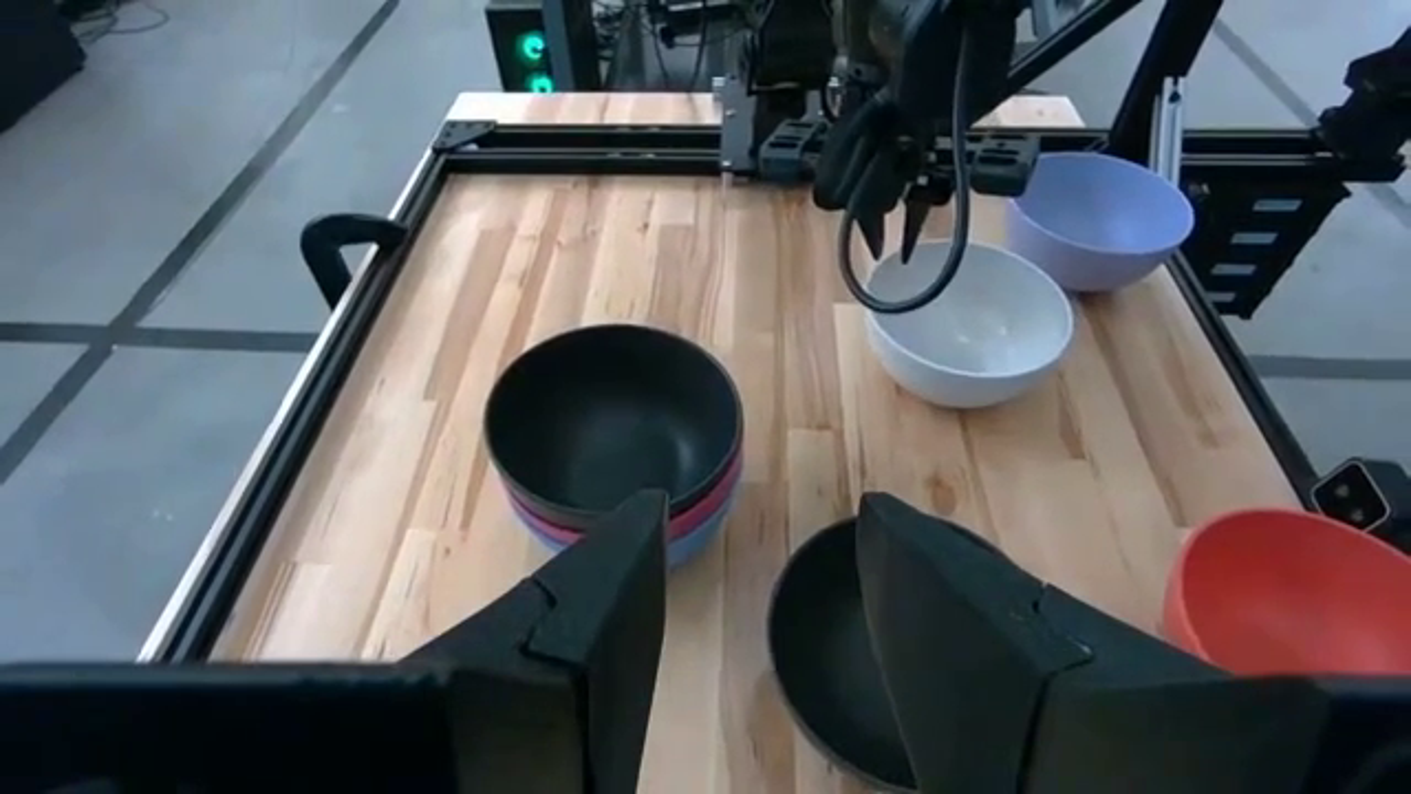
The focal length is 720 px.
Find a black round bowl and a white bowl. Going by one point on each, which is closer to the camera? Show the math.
Black round bowl: at (614, 415), depth ~ 49.5 cm
White bowl: at (966, 351), depth ~ 58.2 cm
Comparison: 49.5 < 58.2
Closer to the camera: black round bowl
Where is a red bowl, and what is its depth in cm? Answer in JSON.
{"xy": [1286, 585], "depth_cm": 41.9}
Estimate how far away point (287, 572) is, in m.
0.478
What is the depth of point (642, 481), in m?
0.479
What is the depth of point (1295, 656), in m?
0.413
